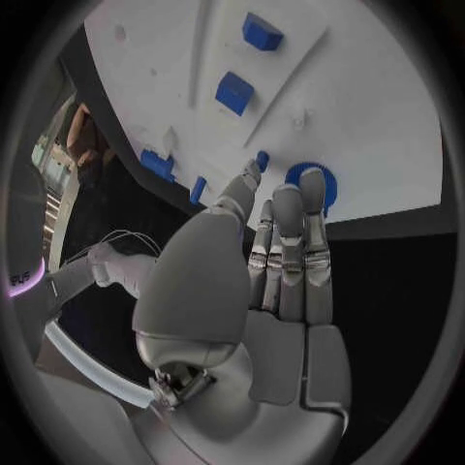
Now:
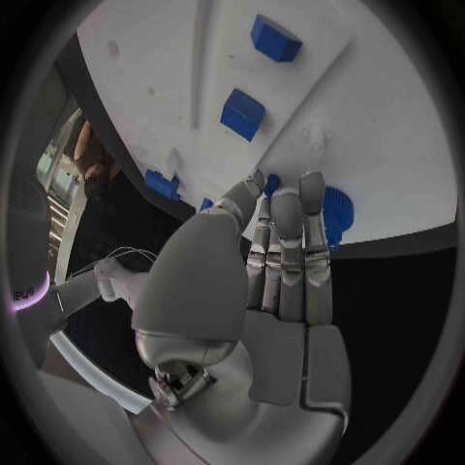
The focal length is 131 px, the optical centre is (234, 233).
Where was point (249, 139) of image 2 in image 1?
[240, 114]
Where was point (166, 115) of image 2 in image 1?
[165, 94]
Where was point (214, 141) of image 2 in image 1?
[209, 119]
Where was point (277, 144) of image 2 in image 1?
[265, 122]
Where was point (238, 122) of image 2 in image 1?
[230, 98]
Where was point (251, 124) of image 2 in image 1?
[242, 101]
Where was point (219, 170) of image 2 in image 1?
[213, 147]
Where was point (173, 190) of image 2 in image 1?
[168, 170]
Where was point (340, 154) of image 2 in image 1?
[322, 131]
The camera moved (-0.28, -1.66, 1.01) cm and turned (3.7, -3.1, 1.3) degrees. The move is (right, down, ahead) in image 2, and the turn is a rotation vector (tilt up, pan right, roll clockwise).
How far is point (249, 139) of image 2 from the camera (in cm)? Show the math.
Same point in image 1: (240, 114)
Lens distortion: too large to triangulate
Depth ~ 6.8 cm
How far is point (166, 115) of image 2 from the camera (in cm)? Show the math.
Same point in image 1: (165, 94)
Lens distortion: too large to triangulate
Depth ~ 9.2 cm
